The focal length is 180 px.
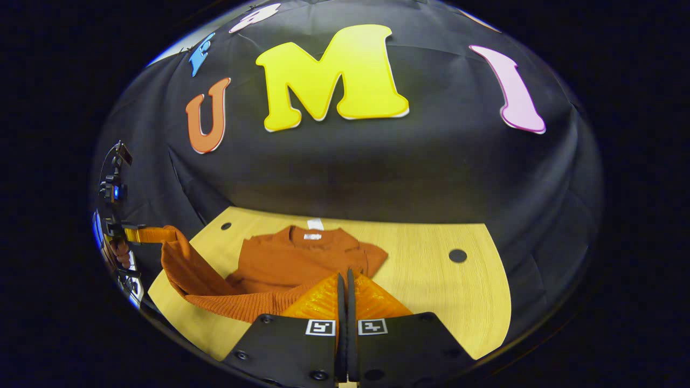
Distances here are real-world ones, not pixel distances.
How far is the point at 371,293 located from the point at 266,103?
1.653 ft

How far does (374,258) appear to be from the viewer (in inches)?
15.42

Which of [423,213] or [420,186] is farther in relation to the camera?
[423,213]

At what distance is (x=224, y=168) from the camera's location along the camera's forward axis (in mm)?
514

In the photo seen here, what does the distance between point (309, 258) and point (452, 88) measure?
1.919ft

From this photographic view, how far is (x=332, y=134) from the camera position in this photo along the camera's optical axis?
375mm

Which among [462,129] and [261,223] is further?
[261,223]

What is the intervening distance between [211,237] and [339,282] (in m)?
0.72

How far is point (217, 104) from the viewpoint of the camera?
37.4cm

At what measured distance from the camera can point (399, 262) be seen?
0.39 meters

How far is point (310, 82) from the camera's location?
1.018 feet

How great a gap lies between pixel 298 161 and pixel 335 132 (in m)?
0.14

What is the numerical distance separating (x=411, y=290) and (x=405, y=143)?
0.37 metres

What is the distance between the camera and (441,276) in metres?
0.32

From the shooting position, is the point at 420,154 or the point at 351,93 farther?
the point at 420,154

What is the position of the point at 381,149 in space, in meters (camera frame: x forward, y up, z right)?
(0.370, 0.126, 0.080)

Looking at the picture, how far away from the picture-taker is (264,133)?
40.9cm

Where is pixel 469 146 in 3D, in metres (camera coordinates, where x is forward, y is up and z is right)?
(0.306, 0.136, 0.285)

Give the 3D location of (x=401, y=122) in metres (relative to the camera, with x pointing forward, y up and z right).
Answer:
(0.321, 0.184, 0.119)

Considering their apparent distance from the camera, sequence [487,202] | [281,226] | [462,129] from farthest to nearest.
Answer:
1. [281,226]
2. [487,202]
3. [462,129]

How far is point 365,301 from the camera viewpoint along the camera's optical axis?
90 mm

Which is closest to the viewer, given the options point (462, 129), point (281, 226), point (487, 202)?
point (462, 129)

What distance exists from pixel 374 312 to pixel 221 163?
673 millimetres
